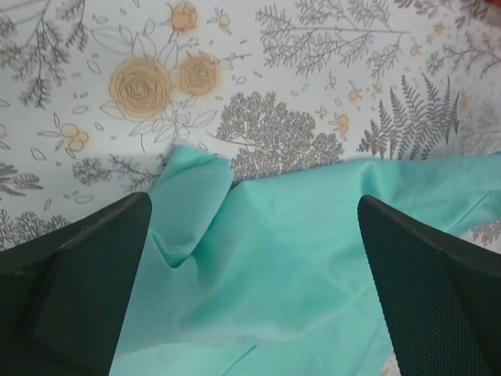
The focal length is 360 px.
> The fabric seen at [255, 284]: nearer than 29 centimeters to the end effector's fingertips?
yes
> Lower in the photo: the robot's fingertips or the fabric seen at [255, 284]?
the fabric seen at [255, 284]
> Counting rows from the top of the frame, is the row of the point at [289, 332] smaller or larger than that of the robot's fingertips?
larger
